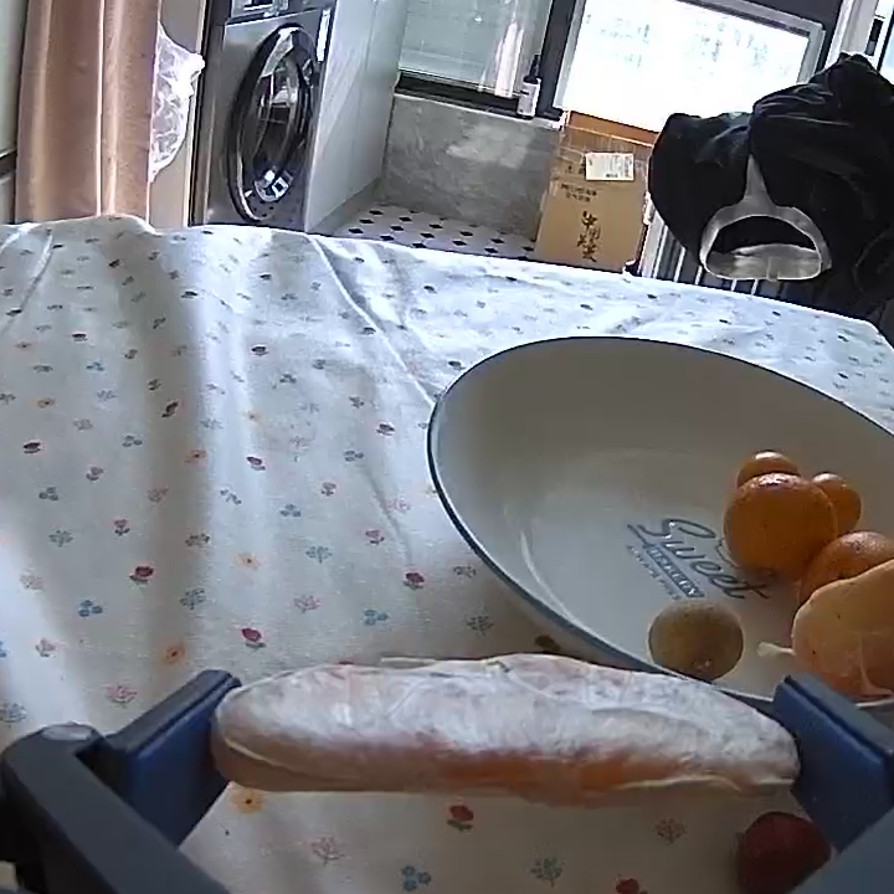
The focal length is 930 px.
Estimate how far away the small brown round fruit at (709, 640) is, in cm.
26.4
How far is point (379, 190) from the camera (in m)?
2.74
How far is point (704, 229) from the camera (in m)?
1.20
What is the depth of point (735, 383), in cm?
36.8
